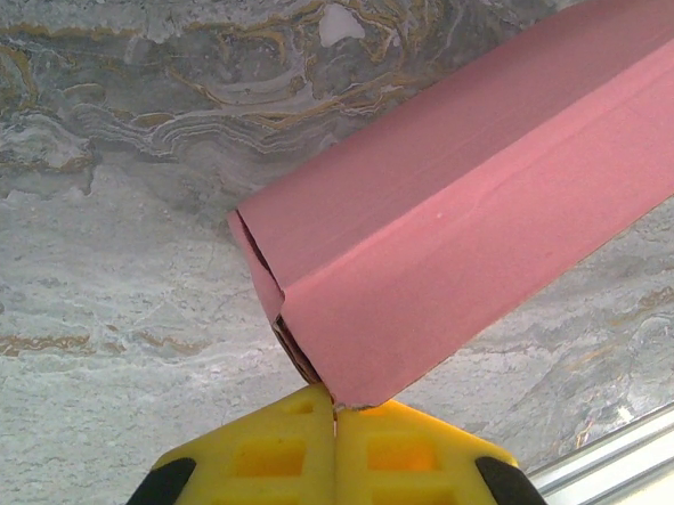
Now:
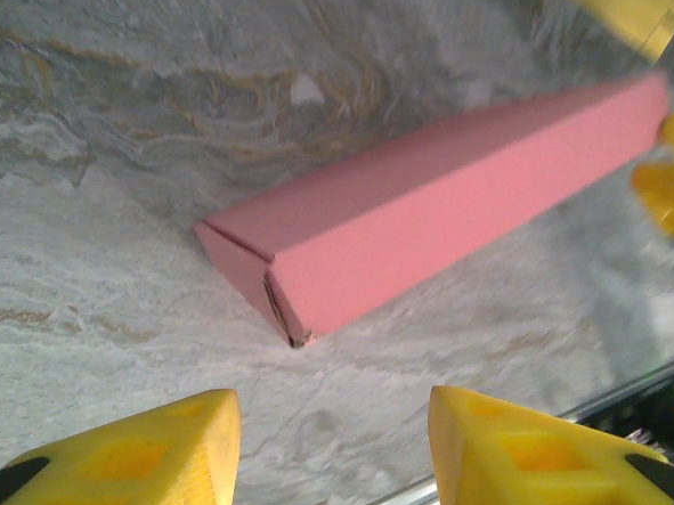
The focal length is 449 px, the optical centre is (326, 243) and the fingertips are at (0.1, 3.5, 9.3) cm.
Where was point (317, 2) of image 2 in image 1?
out of view
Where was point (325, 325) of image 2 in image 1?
[369, 389]
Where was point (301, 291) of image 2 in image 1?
[326, 343]
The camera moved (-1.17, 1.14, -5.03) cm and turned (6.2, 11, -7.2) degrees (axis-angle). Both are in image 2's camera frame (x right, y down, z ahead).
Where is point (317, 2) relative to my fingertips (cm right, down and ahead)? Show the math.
Same point in image 1: out of view, so can't triangulate
Depth by eye ≈ 25.9 cm
Right of the camera = (x - centre x) * depth / focal length = (317 - 326) * 25.9 / 449 = -0.5 cm
Down from the camera = (y - centre y) * depth / focal length = (2 - 243) * 25.9 / 449 = -13.9 cm
Offset = (right, down, depth) - fingertips = (-0.5, -13.9, 25.9) - (0.1, 3.5, 9.3) = (-0.6, -17.4, 16.6) cm
Between the fingers? no
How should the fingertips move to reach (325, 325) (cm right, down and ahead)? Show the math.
Same point in image 1: (369, 389)
Lens distortion: small
Corrected for the turn = (369, 389) rotated by (-6.2, -11, 7.2) degrees = (260, 445)
Parallax in y = 445 - 325 = 120 px
Pixels from centre = 445 - 243 = 202 px
Depth = (focal length * move down - pixels from centre * move ahead) / parallax = (449 * 1.14 - 202 * (-5.03)) / 120 = (511.86 - (-1016.06)) / 120 = 1527.92 / 120 = 12.7 cm
Right of the camera = (x - centre x) * depth / focal length = (325 - 326) * 12.7 / 449 = 0.0 cm
Down from the camera = (y - centre y) * depth / focal length = (325 - 243) * 12.7 / 449 = 2.3 cm
Offset = (right, down, depth) - fingertips = (0.0, 2.3, 12.7) - (0.1, 3.5, 9.3) = (-0.1, -1.2, 3.4) cm
Between the fingers? no
